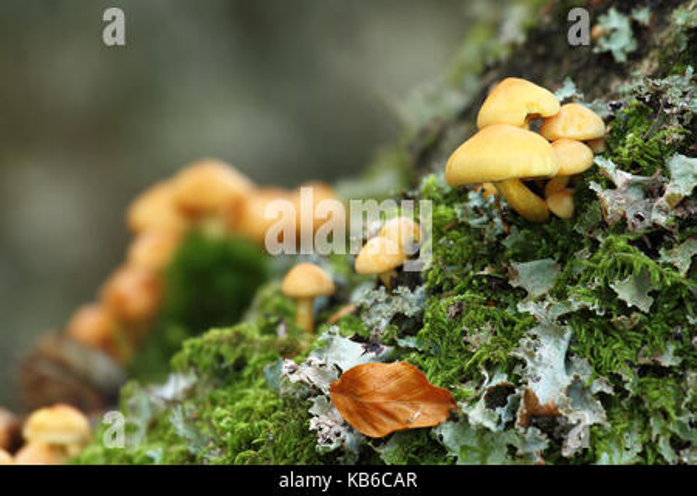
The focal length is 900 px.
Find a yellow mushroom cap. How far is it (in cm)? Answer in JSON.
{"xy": [501, 157], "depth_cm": 32.9}
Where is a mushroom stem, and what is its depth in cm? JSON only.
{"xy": [524, 200], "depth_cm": 36.8}
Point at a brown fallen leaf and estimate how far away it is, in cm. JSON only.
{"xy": [389, 399], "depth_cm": 33.7}
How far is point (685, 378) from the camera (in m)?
0.326
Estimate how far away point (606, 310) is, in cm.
34.1
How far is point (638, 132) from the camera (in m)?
0.372
